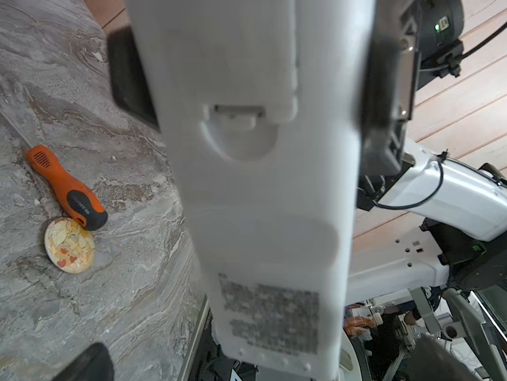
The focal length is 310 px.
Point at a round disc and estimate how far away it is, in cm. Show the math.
Pixel: (69, 244)
Edges: (66, 272), (71, 218)
Apparent span = sqrt((71 - 66)^2 + (272 - 218)^2) = 54 px
Real span ≈ 5.3 cm
Depth = focal length * real span / apparent span = 310 * 5.3 / 54 = 30.4 cm
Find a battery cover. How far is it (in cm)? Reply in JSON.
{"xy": [225, 15], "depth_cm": 5.2}
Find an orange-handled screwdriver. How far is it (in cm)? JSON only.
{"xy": [63, 187], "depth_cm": 32.5}
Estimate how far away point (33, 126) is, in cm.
34.9
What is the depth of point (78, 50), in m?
0.48
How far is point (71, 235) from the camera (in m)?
0.32
